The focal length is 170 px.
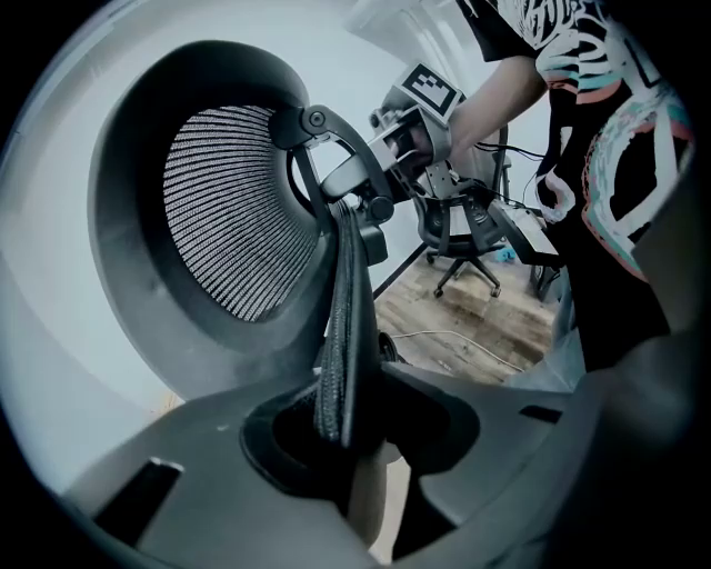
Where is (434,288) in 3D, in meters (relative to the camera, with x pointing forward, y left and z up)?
(1.191, -0.604, -0.038)

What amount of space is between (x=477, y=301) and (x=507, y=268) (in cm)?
37.7

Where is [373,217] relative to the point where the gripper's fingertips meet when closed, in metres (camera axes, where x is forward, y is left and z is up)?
(0.053, -0.011, 0.121)

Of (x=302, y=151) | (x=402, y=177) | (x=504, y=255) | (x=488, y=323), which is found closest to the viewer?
(x=302, y=151)

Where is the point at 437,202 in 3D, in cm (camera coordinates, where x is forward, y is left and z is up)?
(73.9, -41.0, 40.2)

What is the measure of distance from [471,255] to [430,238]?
244 mm

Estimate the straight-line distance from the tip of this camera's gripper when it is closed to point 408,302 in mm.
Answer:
1190

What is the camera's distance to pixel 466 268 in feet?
3.789

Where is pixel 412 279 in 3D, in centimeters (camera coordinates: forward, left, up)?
(136.0, -48.6, 3.2)

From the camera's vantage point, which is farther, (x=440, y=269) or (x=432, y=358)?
(x=440, y=269)

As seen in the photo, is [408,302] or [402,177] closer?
[402,177]

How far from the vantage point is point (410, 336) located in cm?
104.4

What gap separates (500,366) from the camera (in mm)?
654

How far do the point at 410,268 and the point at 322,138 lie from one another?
4.683 ft

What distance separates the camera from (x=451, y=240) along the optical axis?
2.574 feet

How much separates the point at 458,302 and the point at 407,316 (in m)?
0.365

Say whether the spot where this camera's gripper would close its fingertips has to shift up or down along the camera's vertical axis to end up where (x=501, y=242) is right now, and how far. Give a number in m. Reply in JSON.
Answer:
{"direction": "up", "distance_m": 0.309}

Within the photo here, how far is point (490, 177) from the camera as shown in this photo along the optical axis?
1.716 feet

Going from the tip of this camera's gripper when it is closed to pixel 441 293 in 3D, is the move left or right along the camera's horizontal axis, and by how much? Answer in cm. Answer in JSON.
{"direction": "right", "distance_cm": 61.7}

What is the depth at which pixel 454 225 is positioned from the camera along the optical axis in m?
0.722

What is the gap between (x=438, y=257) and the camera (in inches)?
54.20

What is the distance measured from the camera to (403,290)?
4.358 ft

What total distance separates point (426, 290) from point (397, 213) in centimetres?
63.9

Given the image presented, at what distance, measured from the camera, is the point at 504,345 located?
2.303ft

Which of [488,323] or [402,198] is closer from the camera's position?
[402,198]

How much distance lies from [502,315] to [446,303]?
0.370 metres

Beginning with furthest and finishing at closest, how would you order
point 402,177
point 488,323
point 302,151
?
1. point 488,323
2. point 402,177
3. point 302,151
